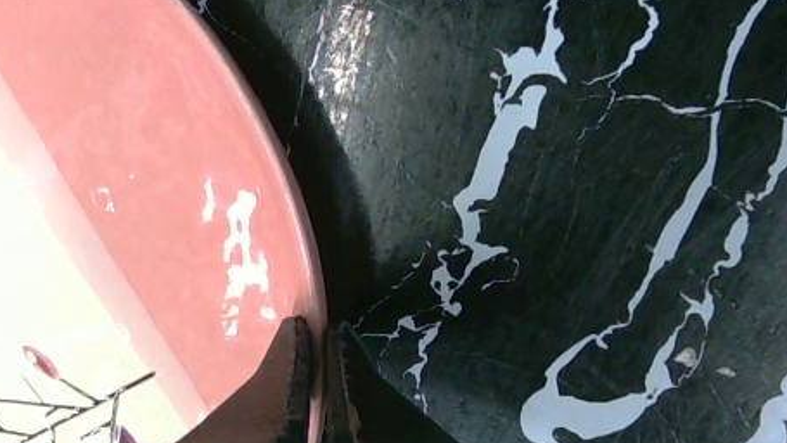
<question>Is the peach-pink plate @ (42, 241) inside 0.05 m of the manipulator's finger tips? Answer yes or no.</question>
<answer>no</answer>
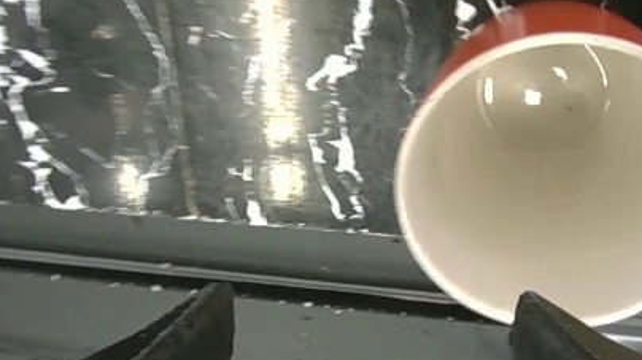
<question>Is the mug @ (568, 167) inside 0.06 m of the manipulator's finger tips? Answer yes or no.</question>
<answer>no</answer>
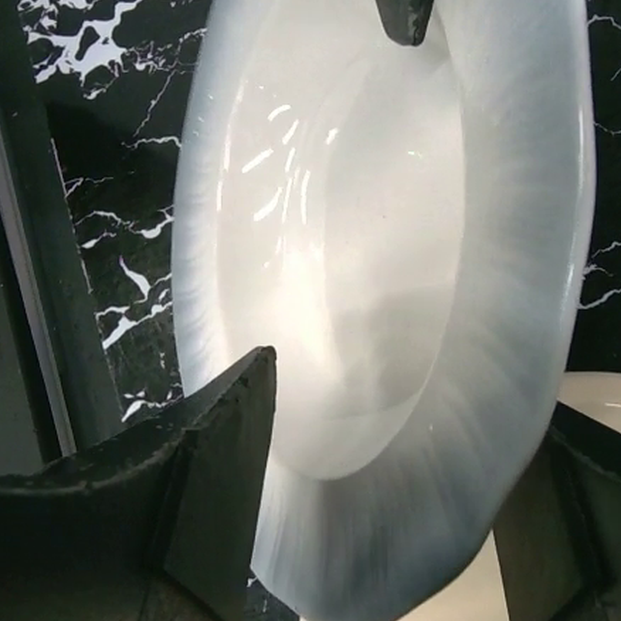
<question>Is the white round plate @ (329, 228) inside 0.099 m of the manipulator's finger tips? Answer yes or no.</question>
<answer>yes</answer>
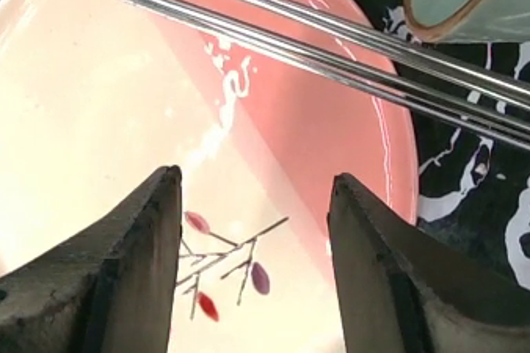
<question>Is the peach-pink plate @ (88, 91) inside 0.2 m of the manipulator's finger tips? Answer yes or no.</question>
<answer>yes</answer>
